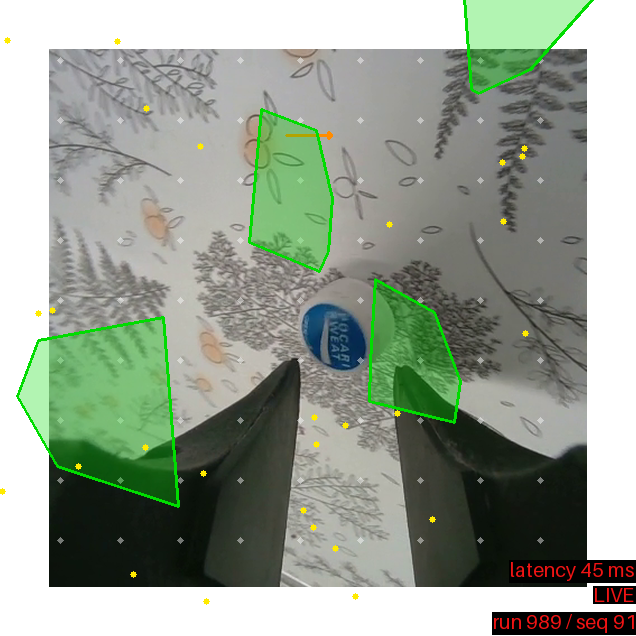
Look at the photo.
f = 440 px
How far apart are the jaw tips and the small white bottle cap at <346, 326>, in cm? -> 2.2
